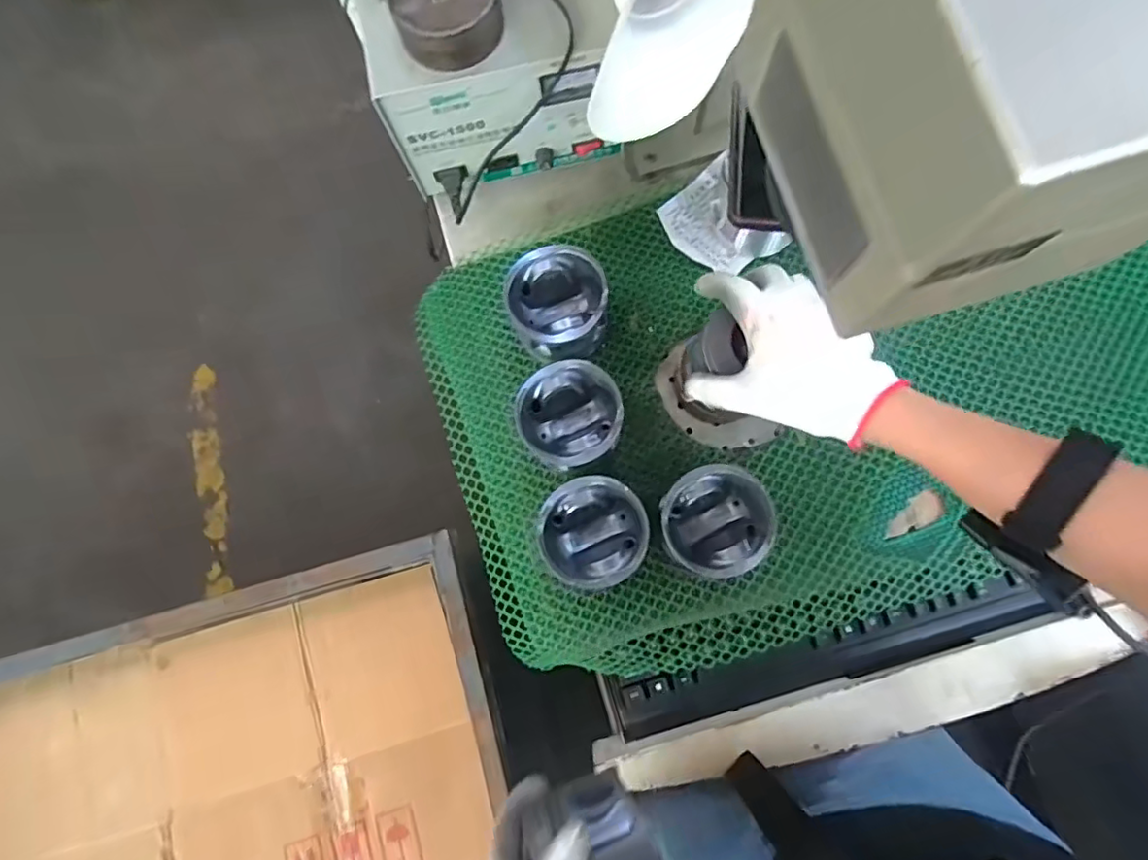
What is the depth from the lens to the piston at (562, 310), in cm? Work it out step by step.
Opposite edges: (554, 244), (554, 361)
Real span parallel to the image plane ~ 10.4 cm
Apparent span = 361 - 244 = 117 px
Focal length ~ 590 px
Distance = focal length * real span / apparent span = 590 * 10.4 / 117 = 52.4 cm
